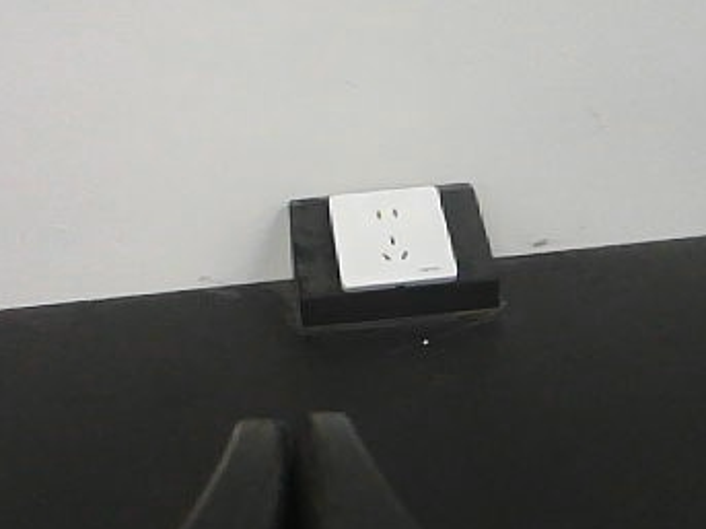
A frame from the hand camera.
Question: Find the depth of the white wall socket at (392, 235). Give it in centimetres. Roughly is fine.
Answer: Close to 76 centimetres.

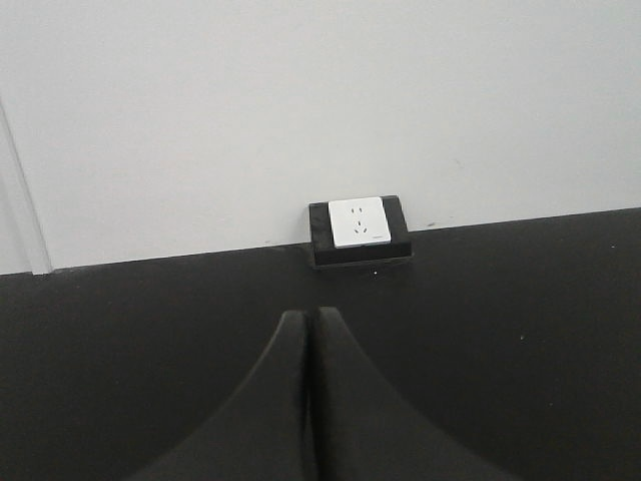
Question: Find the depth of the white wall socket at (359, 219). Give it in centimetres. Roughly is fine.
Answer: Close to 76 centimetres.

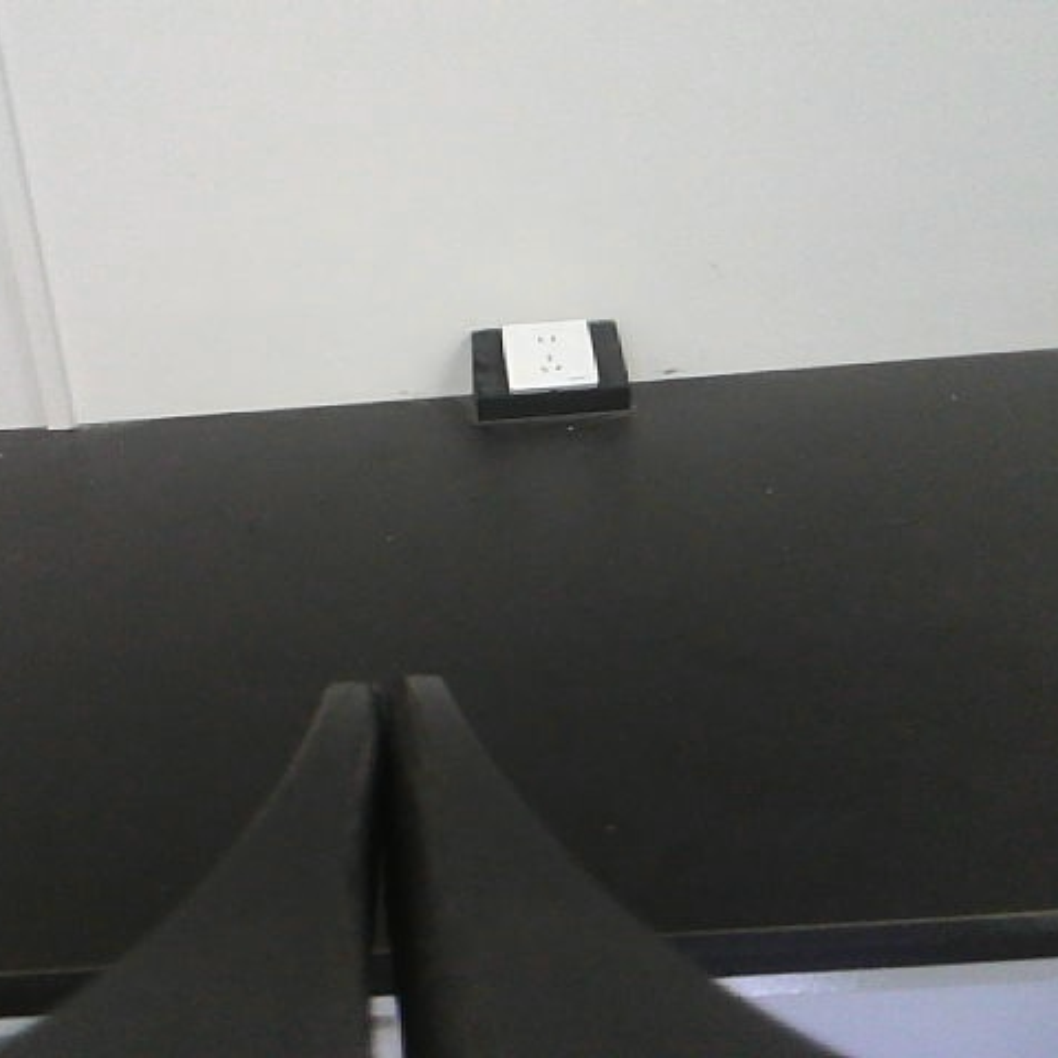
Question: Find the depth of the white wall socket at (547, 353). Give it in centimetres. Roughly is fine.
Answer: Close to 106 centimetres.

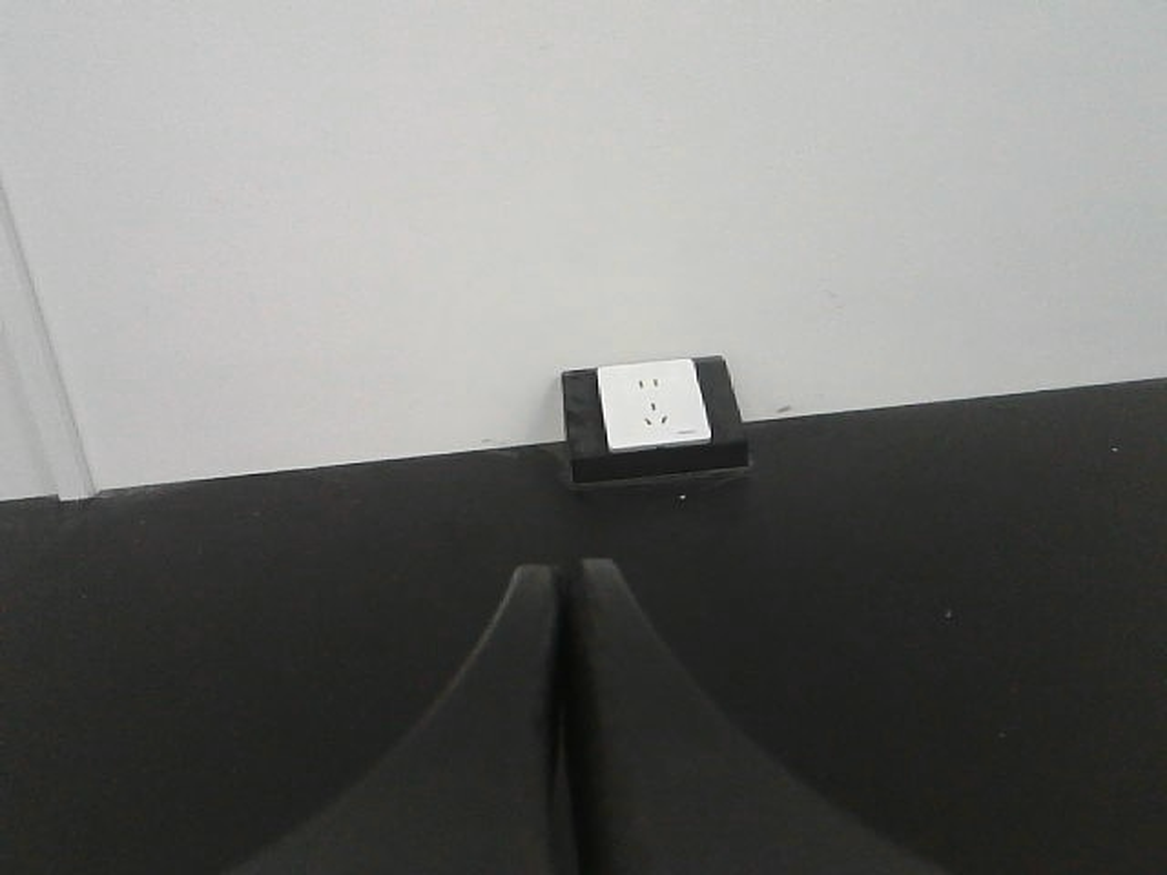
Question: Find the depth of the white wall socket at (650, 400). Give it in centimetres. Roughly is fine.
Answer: Close to 76 centimetres.

